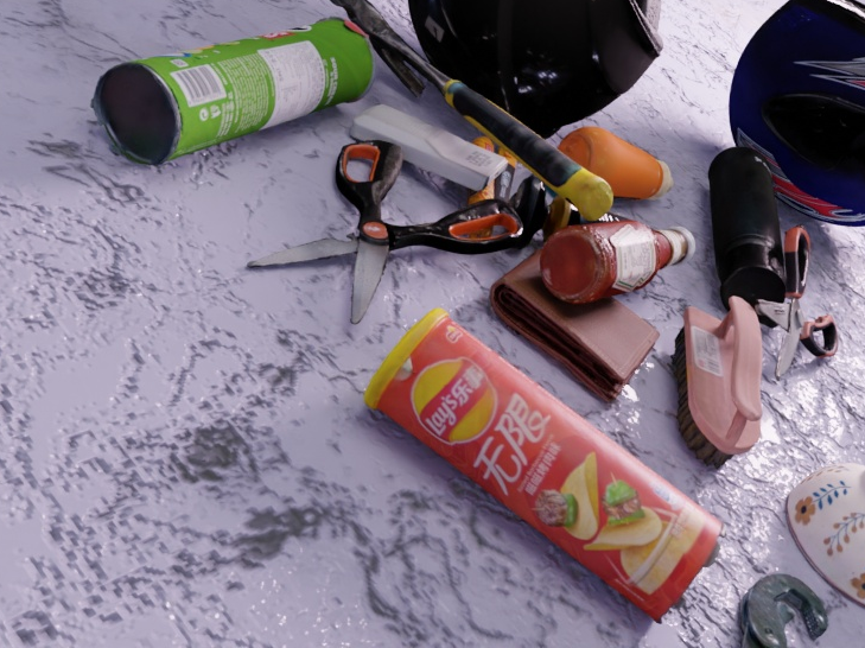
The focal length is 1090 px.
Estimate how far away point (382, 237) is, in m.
0.77
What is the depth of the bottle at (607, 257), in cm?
86.2
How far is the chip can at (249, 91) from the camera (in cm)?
79.4
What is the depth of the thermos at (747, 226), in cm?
108.2
